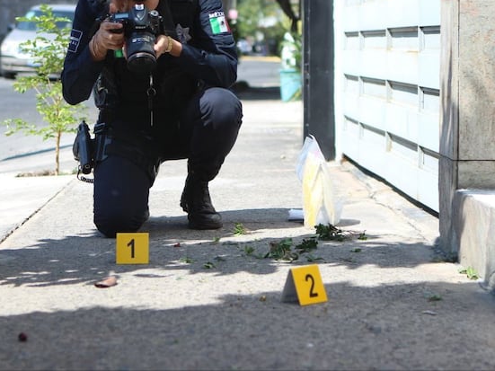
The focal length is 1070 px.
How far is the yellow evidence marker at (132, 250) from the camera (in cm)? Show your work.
Edges: (115, 248), (149, 248)
Actual size parallel to the image plane ~ 13.1 cm
Size in pixels = 149 - 115 = 34 px
Distance = focal length * actual size / size in pixels = 1070 * 13.1 / 34 = 412.3 cm
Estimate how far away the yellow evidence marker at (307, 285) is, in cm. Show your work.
Edges: (281, 297), (327, 297)
Actual size parallel to the image plane ~ 15.1 cm
Size in pixels = 327 - 281 = 46 px
Distance = focal length * actual size / size in pixels = 1070 * 15.1 / 46 = 351.2 cm
